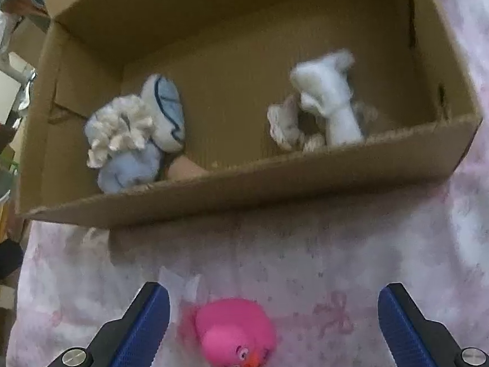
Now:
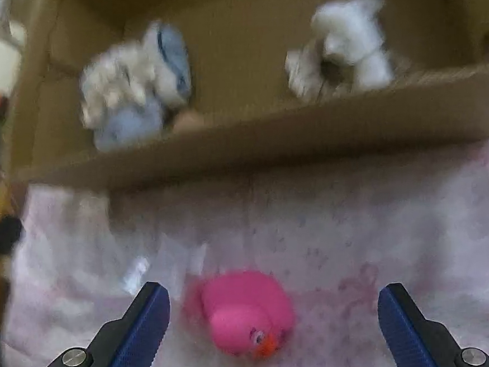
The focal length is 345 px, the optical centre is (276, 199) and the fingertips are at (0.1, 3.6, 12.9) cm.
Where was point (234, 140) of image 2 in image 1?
[220, 188]
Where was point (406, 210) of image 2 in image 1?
[371, 243]
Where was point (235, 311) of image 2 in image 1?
[224, 332]
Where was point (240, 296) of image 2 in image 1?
[228, 319]
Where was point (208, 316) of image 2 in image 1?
[200, 337]
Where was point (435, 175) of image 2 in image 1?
[397, 213]
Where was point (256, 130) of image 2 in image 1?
[241, 176]
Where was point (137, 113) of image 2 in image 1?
[136, 157]
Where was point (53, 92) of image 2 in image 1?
[59, 134]
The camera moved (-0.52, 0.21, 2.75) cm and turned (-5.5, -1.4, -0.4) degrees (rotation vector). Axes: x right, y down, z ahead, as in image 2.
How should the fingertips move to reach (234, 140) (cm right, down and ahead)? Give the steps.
Match in image 1: (220, 188)
Lens distortion: small
Corrected for the turn = (220, 188) rotated by (5.5, 1.4, 0.4) degrees = (228, 154)
Shift in y = 154 - 140 = 14 px
Pixels from centre = 154 - 199 = -45 px
Depth = (focal length * move down - pixels from centre * move ahead) / shift = (345 * 0.21 - (-45) * 2.75) / 14 = (72.45 - (-123.75)) / 14 = 196.2 / 14 = 14.0 cm
Right of the camera = (x - centre x) * depth / focal length = (234 - 276) * 14.0 / 345 = -1.7 cm
Down from the camera = (y - centre y) * depth / focal length = (140 - 199) * 14.0 / 345 = -2.4 cm
From the fingertips = (right, down, depth) - fingertips = (-1.7, -2.4, 14.0) - (0.1, 3.6, 12.9) = (-1.8, -6.0, 1.1) cm
Between the fingers? no
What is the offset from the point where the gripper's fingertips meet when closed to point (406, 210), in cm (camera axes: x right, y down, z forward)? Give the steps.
Match in image 1: (371, 243)
Lens distortion: too large to triangulate
Depth by eye ~ 15.1 cm
Right of the camera ~ 6.0 cm
Down from the camera ~ 0.5 cm
From the fingertips = (right, down, depth) - fingertips = (6.0, 0.5, 15.1) - (0.1, 3.6, 12.9) = (5.9, -3.1, 2.2) cm
Between the fingers? no
